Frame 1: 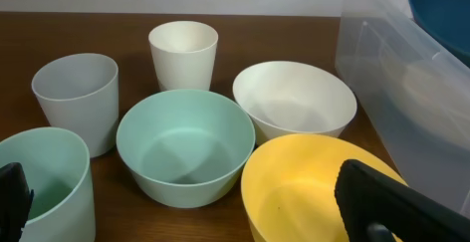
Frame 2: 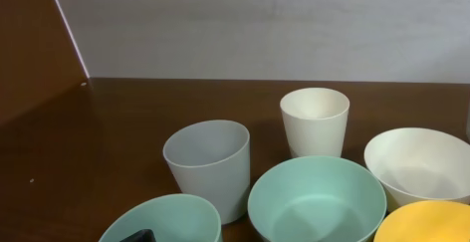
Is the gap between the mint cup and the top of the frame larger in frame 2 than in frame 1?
yes
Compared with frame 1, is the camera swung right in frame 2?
no
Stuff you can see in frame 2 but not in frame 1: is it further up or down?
up
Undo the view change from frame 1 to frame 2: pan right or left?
right
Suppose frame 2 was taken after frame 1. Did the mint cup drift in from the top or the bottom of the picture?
the top
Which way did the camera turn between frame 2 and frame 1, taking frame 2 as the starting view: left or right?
right
